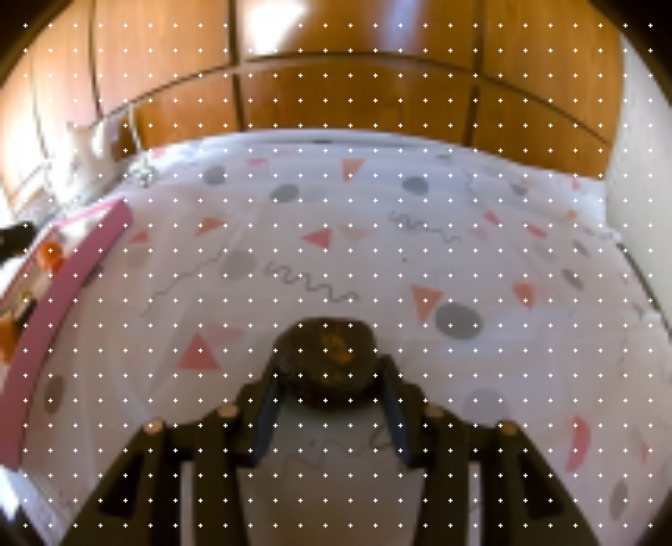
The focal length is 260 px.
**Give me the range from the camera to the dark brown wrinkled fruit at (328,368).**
Around 10.1 cm.

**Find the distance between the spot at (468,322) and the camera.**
Around 14.1 cm.

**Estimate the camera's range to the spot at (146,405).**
Around 10.0 cm.

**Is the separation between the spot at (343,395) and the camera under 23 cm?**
Yes.

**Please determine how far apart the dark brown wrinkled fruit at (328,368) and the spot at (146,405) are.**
Around 9.9 cm.

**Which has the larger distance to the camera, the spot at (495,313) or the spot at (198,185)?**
The spot at (198,185).

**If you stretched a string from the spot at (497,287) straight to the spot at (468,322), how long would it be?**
Around 4.9 cm.

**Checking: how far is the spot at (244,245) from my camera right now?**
Around 19.3 cm.

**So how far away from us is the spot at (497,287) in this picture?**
Around 16.1 cm.

